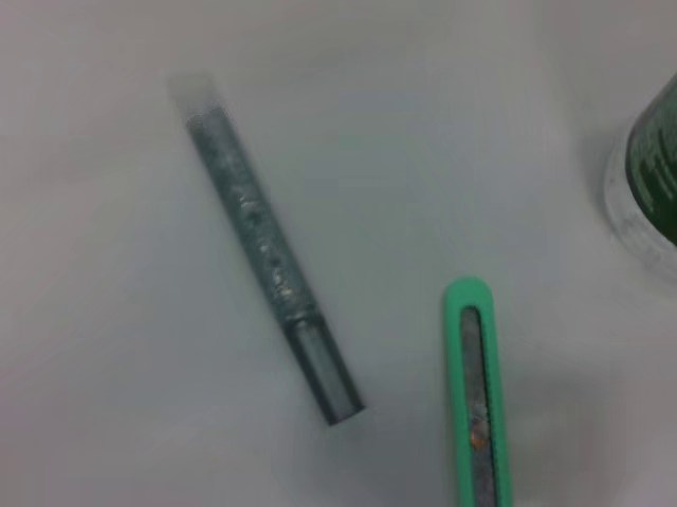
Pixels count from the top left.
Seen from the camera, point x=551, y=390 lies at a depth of 20.0 centimetres.
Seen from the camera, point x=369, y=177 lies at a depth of 22.0 centimetres.
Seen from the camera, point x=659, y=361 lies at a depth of 20.1 centimetres.
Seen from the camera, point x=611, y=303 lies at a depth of 20.6 centimetres.
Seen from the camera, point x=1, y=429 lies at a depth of 20.1 centimetres.
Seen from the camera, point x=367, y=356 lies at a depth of 20.4 centimetres.
